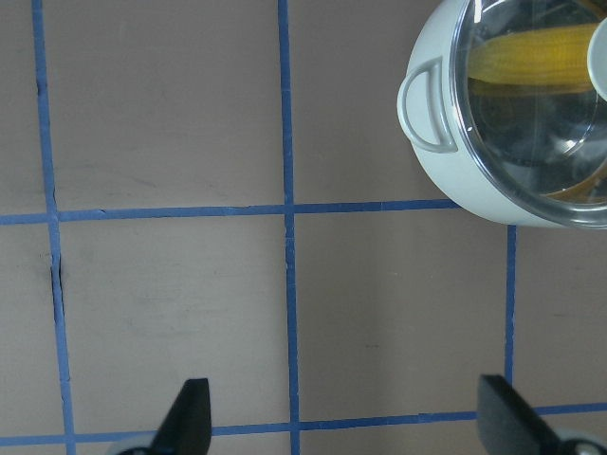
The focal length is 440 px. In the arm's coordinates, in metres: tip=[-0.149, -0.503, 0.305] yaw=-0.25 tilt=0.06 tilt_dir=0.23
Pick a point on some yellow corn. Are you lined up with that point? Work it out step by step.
Yellow corn: pixel (546, 56)
Where the gripper would land: (303, 260)
Offset right in the image: about 0.203 m
Offset up in the image: about 0.184 m
Image right, in the arm's axes = (cos(yaw), sin(yaw)) = (cos(-0.25), sin(-0.25)) = (0.969, -0.247)
Image up, in the arm's axes = (-sin(yaw), cos(yaw)) = (0.247, 0.969)
Move = offset right * image right + offset up * image up = 0.203 * (0.969, -0.247) + 0.184 * (0.247, 0.969) = (0.242, 0.128) m
Goal = tip + move = (-0.149, -0.503) + (0.242, 0.128) = (0.093, -0.375) m
Distance to move = sqrt(0.242^2 + 0.128^2) = 0.274 m
Lined up (within 0.02 m)? 0.274 >= 0.02, so no
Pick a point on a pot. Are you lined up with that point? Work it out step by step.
Pot: pixel (503, 94)
Where the gripper would land: (303, 260)
Offset right in the image: about 0.187 m
Offset up in the image: about 0.161 m
Image right, in the arm's axes = (cos(yaw), sin(yaw)) = (cos(-0.25), sin(-0.25)) = (0.969, -0.247)
Image up, in the arm's axes = (-sin(yaw), cos(yaw)) = (0.247, 0.969)
Move = offset right * image right + offset up * image up = 0.187 * (0.969, -0.247) + 0.161 * (0.247, 0.969) = (0.221, 0.110) m
Goal = tip + move = (-0.149, -0.503) + (0.221, 0.110) = (0.072, -0.393) m
Distance to move = sqrt(0.221^2 + 0.110^2) = 0.247 m
Lined up (within 0.02 m)? 0.247 >= 0.02, so no
